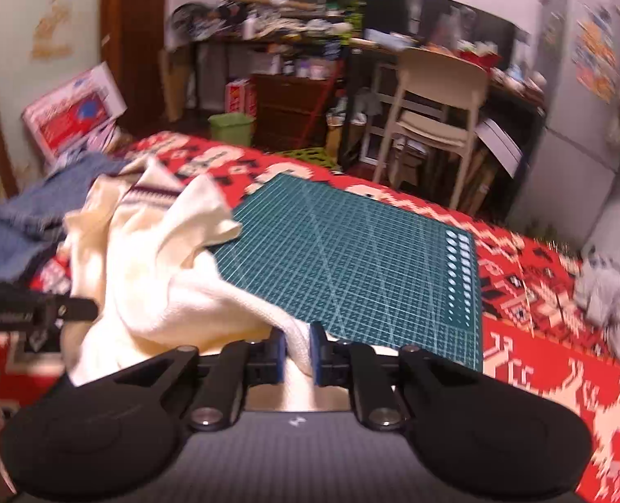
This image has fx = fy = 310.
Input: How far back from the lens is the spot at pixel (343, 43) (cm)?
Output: Approximately 132.5 centimetres.
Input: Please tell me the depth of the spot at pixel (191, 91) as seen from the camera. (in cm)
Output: Depth: 211.7 centimetres.
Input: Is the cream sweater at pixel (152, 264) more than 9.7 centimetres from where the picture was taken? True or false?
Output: True
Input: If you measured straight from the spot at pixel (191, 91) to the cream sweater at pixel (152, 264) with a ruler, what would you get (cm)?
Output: That's roughly 246.3 centimetres.
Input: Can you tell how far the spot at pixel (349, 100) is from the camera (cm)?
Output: The camera is 139.0 centimetres from the spot at pixel (349, 100).
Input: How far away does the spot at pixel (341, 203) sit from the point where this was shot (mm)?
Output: 399 millimetres or so.
